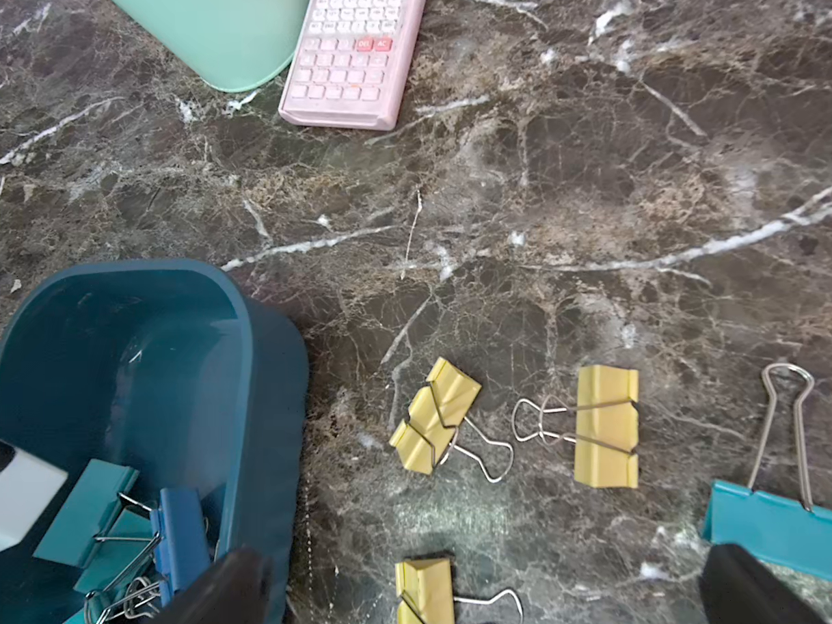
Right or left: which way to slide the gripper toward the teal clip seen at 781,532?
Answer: right
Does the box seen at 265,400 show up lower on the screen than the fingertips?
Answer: no
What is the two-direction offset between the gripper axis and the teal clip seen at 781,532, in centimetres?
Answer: right 12.3, down 7.0
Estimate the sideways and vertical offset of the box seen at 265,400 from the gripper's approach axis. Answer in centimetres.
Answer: left 10.0, down 4.1
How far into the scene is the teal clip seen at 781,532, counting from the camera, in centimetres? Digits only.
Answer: 18.7
